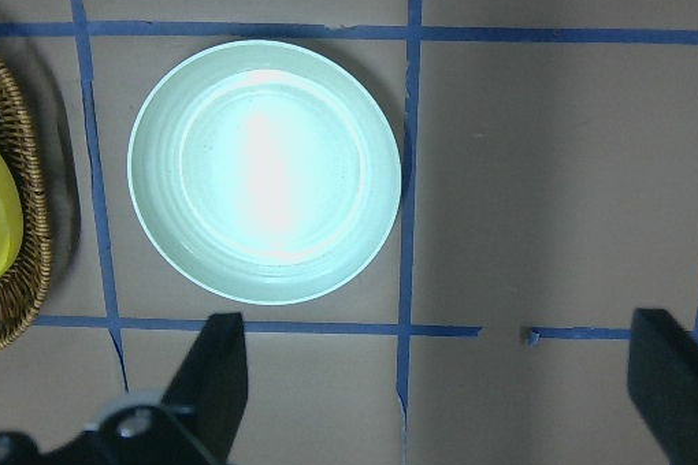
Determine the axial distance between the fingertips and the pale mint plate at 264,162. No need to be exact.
32 centimetres.

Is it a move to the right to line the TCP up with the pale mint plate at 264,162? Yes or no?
No.

